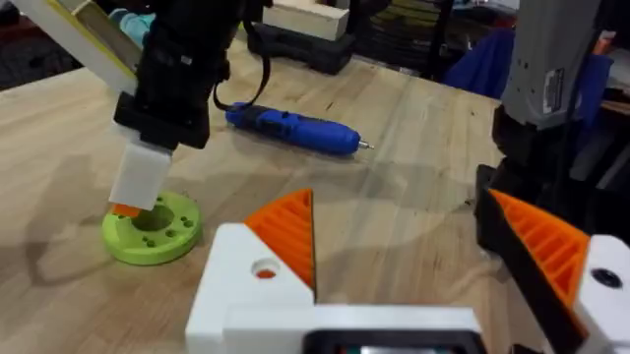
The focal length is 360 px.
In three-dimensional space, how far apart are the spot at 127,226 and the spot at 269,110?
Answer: Looks like 27.9 centimetres.
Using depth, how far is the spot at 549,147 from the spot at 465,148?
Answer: Estimated: 24.5 centimetres.
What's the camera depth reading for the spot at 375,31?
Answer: That's 165.7 centimetres.
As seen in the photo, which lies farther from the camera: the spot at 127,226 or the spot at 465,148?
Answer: Looks like the spot at 465,148.
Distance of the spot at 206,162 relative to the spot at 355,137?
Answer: Around 21.4 centimetres.
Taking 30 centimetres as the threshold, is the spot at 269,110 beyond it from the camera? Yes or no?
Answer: Yes.
